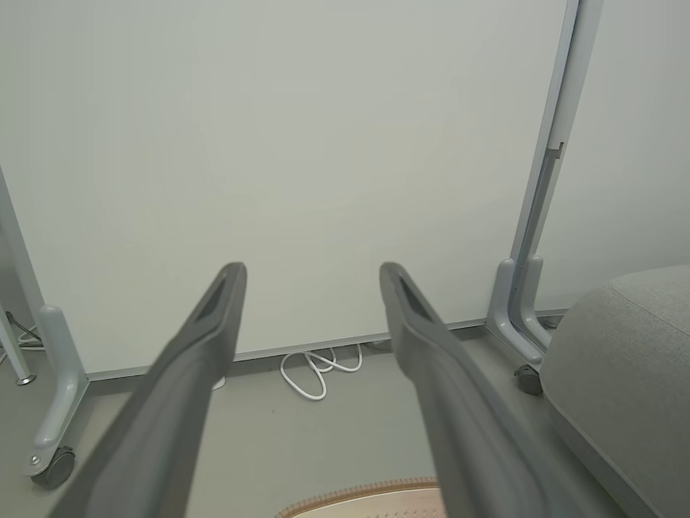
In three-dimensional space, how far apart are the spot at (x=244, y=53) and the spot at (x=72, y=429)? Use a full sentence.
The spot at (x=72, y=429) lies at a distance from the spot at (x=244, y=53) of about 768 millimeters.
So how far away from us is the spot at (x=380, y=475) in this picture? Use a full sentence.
The camera is separated from the spot at (x=380, y=475) by 613 millimeters.
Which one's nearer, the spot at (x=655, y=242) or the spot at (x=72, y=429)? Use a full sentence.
The spot at (x=655, y=242) and the spot at (x=72, y=429) differ in depth, and the closer of them is the spot at (x=72, y=429).
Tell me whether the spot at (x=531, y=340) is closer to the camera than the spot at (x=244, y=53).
no
